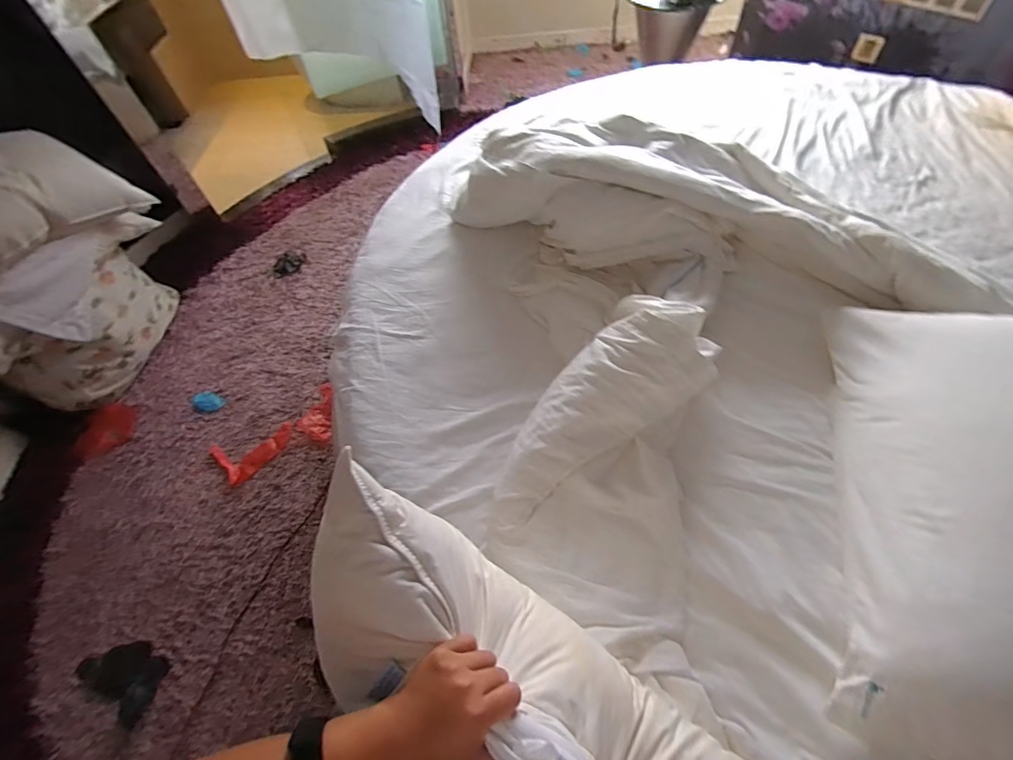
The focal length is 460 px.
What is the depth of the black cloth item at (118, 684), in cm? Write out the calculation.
Opposite edges: (84, 658), (143, 717)
Physical size ≈ 21.9 cm
Size in the image = sqrt((143 - 84)^2 + (717 - 658)^2) = 83 px
Distance = focal length * physical size / size in the image = 460 * 21.9 / 83 = 121.4 cm
